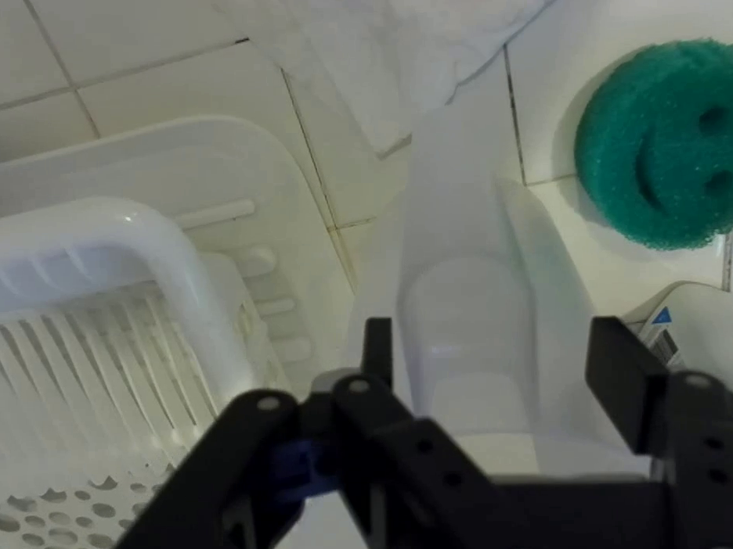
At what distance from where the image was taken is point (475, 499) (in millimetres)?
81

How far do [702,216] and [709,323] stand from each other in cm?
7.2

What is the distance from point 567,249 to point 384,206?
0.352ft

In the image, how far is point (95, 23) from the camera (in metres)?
0.287

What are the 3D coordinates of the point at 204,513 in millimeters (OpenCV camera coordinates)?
(-24, 36, 87)

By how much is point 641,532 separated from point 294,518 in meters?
0.067

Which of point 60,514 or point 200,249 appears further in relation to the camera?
point 60,514

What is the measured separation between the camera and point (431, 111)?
0.290m

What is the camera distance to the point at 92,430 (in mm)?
387

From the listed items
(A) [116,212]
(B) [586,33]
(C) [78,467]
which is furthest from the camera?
(C) [78,467]

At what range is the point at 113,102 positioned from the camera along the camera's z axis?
1.001 feet

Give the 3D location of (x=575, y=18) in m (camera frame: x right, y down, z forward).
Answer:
(0.098, -0.120, 0.267)

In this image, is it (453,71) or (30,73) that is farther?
(30,73)

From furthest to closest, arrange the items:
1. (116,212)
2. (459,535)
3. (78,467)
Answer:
(78,467), (116,212), (459,535)

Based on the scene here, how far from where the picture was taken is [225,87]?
0.297 meters

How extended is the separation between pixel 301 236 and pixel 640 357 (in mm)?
222

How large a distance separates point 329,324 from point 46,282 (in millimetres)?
173

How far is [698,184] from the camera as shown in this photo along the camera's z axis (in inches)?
10.54

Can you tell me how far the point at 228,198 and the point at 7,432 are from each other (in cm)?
23.2

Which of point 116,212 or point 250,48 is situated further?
point 250,48

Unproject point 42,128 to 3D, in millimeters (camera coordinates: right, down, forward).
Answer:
(-173, -78, 316)

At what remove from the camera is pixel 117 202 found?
0.198 metres

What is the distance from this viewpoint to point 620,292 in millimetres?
343
